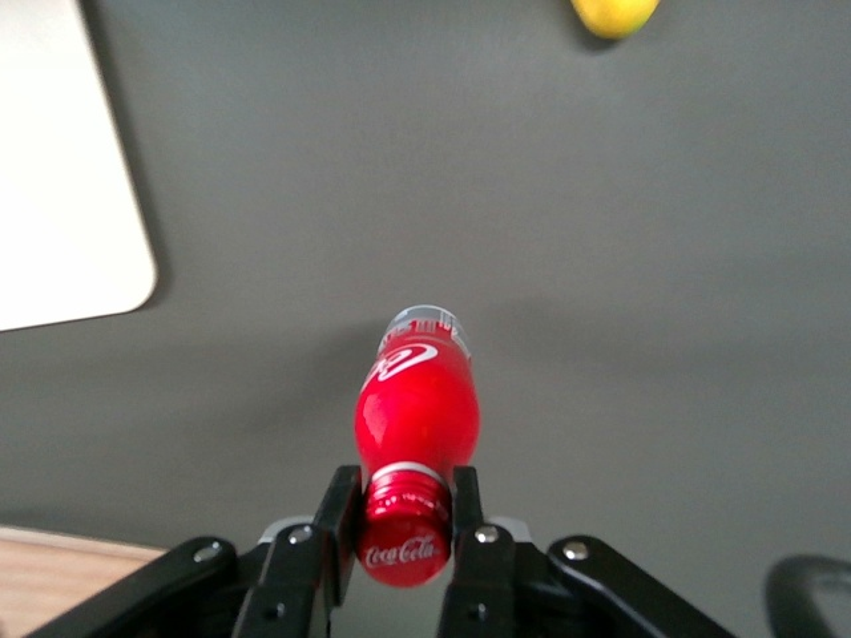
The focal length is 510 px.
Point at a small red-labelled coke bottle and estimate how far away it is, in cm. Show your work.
Location: (418, 406)
Endpoints: (358, 446), (474, 446)
Span in pixels = 474 − 358 = 116 px
True span ≈ 4.1 cm
Depth = focal length × true span / span in pixels = 510 × 4.1 / 116 = 18.0 cm
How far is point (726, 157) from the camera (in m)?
0.419
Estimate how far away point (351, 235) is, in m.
0.416
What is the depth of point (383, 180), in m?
0.406
